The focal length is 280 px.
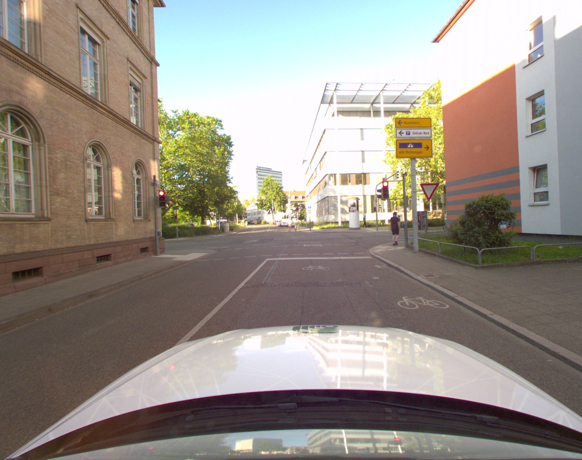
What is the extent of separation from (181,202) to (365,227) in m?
25.2

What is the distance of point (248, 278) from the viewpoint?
7.70 meters

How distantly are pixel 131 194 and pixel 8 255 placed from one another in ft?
19.6

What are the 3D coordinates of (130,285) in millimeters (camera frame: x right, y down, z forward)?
(-4483, 1533, 8359)

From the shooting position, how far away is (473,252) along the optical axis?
8.33 meters

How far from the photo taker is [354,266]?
29.8 feet

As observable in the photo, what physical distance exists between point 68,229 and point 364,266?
9283 millimetres

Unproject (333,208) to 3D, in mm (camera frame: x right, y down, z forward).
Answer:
(7394, -3689, 46709)

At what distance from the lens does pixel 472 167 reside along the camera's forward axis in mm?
13936

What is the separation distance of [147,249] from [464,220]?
1372cm

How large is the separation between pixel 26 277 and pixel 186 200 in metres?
39.3

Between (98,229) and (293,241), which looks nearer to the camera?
(98,229)

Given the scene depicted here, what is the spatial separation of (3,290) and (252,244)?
12884 mm

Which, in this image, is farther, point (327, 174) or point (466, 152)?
point (327, 174)

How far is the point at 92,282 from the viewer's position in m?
8.31

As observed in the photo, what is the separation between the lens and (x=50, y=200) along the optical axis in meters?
8.51

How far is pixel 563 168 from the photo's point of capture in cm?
918

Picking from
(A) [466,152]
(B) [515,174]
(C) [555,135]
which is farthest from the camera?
(A) [466,152]

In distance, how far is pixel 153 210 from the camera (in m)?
14.9

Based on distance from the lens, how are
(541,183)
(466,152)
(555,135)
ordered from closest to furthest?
(555,135), (541,183), (466,152)

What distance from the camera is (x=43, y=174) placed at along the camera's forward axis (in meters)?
8.33

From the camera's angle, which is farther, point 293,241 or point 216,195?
point 216,195

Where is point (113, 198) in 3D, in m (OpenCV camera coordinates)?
(-6.89, -1.24, 11.56)
